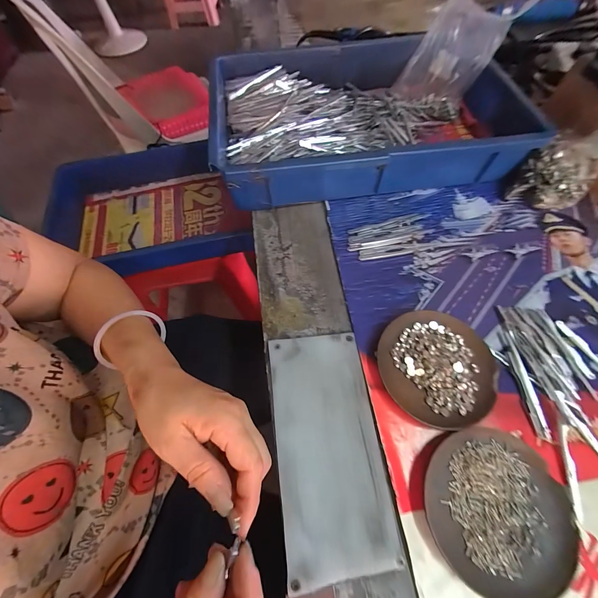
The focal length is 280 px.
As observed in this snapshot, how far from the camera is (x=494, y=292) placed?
0.330 m

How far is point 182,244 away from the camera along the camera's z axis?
1.642 ft

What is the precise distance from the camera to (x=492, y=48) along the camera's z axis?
0.392 meters

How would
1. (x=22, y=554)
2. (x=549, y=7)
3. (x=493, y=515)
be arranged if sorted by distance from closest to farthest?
(x=22, y=554) → (x=493, y=515) → (x=549, y=7)

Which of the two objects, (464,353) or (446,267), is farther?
(446,267)

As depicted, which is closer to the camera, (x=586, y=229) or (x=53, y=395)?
(x=53, y=395)

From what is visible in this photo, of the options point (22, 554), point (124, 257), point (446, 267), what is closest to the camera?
point (22, 554)

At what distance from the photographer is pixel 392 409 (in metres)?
0.271

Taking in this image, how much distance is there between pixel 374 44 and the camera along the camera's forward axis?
1.520ft

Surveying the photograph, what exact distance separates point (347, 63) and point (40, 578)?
715mm

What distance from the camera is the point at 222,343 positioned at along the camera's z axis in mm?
479

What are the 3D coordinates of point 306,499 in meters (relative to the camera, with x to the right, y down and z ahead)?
(0.007, 0.172, 0.236)

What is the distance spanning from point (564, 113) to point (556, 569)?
52.5 cm

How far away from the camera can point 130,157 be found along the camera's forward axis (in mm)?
643

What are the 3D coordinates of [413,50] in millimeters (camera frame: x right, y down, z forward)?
(190, -412, 457)

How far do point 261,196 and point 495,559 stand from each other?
16.62 inches

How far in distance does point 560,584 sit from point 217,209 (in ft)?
2.309

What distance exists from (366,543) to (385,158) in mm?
384

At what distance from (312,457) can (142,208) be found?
644 millimetres

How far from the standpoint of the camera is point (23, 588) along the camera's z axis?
18.3 cm

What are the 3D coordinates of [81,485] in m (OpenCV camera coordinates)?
(-0.202, 0.173, 0.255)

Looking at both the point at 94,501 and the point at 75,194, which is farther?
the point at 75,194

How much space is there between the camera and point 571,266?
1.126 feet
